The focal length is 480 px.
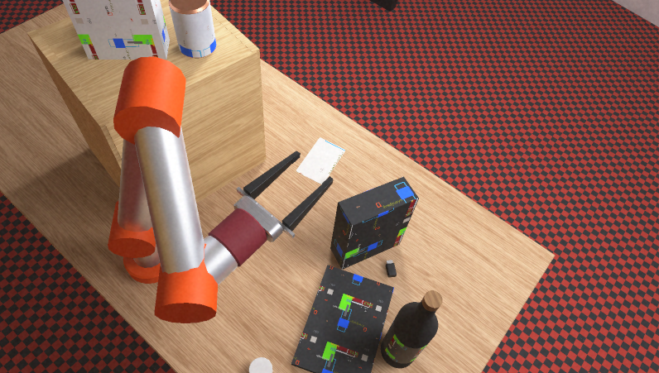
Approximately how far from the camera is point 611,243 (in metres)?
1.978

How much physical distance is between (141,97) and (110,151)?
0.343 metres

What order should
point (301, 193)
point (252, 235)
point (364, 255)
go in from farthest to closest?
point (301, 193)
point (364, 255)
point (252, 235)

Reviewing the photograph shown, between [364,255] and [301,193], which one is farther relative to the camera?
[301,193]

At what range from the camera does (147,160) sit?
669 millimetres

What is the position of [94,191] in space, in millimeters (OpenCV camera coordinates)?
(-586, 12, 1196)

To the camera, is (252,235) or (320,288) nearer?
(252,235)

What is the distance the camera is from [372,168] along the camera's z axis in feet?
4.264

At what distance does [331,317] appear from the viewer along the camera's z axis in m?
1.050

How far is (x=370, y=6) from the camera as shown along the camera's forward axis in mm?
2751

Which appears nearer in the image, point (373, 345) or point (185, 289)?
point (185, 289)

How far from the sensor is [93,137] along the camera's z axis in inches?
41.26

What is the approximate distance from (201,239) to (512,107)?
2.046 meters

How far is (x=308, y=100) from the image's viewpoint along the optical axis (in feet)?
4.667

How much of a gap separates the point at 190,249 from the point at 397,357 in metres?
0.494

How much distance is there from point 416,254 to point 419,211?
12.4 cm

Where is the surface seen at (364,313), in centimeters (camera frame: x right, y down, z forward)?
(7.8, 28.1, 106.0)

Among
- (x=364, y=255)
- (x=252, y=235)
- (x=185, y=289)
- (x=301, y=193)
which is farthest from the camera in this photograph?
(x=301, y=193)

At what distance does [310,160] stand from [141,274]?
19.19 inches

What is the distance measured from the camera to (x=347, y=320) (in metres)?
1.049

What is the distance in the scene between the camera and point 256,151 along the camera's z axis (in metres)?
1.227

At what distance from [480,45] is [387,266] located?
1904mm

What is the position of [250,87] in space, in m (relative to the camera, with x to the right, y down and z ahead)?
(-0.171, -0.215, 1.040)
